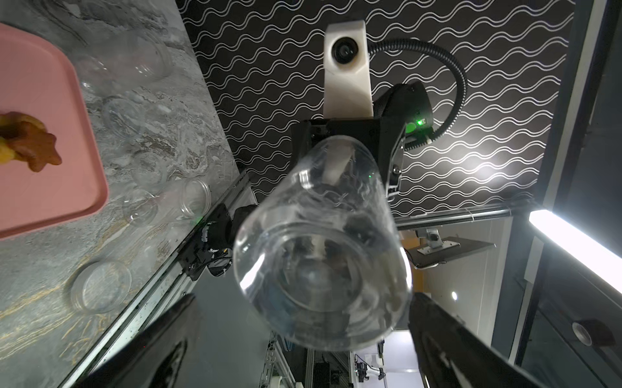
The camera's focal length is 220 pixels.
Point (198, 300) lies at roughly 48.2 cm from the camera.
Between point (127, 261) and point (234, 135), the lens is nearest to point (127, 261).
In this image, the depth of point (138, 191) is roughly 38.4 cm.
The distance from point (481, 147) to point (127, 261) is 87.9 cm.
